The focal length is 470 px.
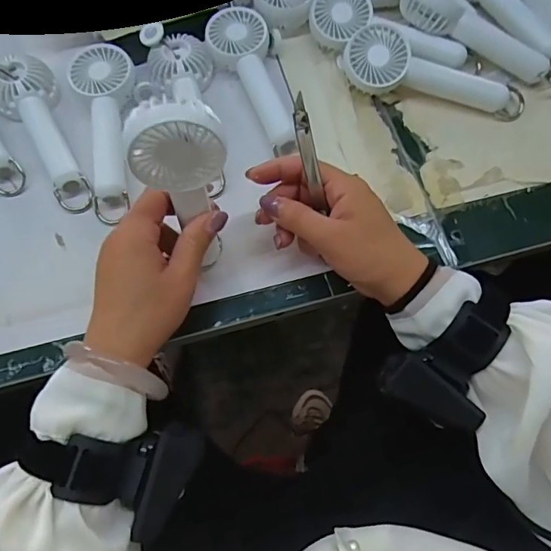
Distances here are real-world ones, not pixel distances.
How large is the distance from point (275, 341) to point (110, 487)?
2.717 ft

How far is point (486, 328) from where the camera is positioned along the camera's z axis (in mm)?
305

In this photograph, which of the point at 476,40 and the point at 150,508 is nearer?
the point at 150,508

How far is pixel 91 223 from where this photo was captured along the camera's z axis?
1.293 feet

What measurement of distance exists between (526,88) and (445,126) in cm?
9.0

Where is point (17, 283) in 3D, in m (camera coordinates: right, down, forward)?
(-0.206, 0.006, 0.377)

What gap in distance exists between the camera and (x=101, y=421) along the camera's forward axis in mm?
276

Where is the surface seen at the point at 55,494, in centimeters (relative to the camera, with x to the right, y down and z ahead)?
(-12.2, 12.2, 26.4)

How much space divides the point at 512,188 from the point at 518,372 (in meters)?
0.180

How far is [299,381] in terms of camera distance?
1.113m

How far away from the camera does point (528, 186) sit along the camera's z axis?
405mm

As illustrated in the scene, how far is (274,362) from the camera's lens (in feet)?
3.636

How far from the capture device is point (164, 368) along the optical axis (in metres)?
1.002

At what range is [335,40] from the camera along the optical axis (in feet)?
1.429

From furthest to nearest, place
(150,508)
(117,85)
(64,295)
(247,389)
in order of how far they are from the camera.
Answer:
(247,389) > (117,85) > (64,295) > (150,508)

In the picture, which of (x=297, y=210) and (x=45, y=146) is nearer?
(x=297, y=210)

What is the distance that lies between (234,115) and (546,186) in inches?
11.06

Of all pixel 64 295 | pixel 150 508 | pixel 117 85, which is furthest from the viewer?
pixel 117 85

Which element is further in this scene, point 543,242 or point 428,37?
point 428,37

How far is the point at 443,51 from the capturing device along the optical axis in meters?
0.432

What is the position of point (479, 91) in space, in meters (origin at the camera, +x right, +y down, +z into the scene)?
(0.181, -0.164, 0.421)

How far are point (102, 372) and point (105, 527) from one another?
9.0cm

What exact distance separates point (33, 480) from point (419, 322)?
0.832 ft
